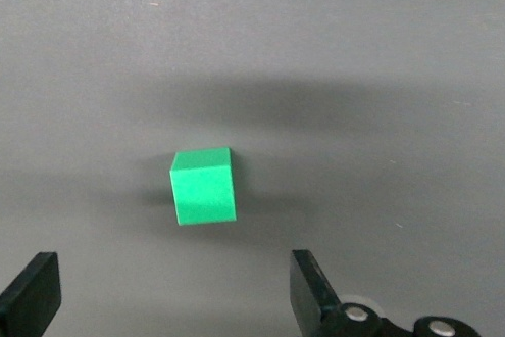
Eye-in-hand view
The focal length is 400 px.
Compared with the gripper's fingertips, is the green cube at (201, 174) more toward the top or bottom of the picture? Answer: The green cube at (201, 174) is nearer the top of the picture than the gripper's fingertips.
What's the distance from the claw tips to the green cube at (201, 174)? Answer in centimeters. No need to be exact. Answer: 7 centimeters, roughly.
